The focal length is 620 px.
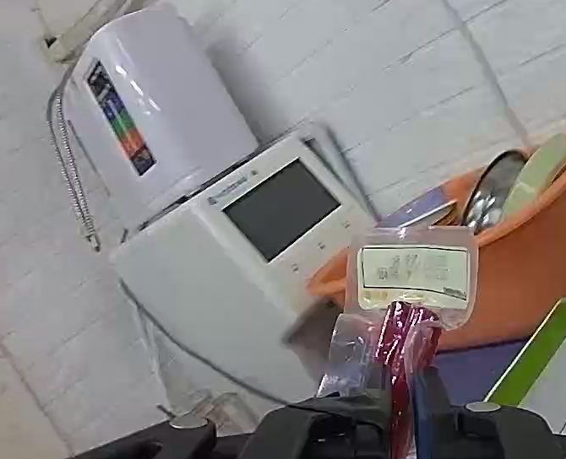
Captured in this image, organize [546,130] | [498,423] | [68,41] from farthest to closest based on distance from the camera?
[68,41] → [546,130] → [498,423]

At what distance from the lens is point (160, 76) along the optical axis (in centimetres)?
86.5

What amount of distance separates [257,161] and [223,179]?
6.2cm

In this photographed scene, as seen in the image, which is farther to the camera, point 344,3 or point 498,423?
point 344,3

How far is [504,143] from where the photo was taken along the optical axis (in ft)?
2.363

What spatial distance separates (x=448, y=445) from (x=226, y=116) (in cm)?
85.8

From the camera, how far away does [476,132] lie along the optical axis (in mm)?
743

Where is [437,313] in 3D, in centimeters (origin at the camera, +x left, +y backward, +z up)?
(-3.8, -15.3, -2.1)

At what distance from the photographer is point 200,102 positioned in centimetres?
89.6

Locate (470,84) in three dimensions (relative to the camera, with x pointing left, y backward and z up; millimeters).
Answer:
(-221, -715, 174)

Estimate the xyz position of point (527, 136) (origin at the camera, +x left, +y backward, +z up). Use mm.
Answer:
(-283, -692, 110)

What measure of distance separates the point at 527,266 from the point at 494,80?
28.8cm

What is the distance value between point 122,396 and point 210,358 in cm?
25.3

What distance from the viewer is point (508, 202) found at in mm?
487

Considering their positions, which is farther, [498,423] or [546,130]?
[546,130]

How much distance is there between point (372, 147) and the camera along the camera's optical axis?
88.0 cm

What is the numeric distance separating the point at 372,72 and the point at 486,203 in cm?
35.3

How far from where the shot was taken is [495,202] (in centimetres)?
51.6

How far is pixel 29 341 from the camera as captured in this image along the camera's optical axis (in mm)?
1094

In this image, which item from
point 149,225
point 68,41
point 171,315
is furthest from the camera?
point 68,41

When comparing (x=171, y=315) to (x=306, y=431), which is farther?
(x=171, y=315)

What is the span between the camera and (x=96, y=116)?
947 millimetres

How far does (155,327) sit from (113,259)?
14.4cm
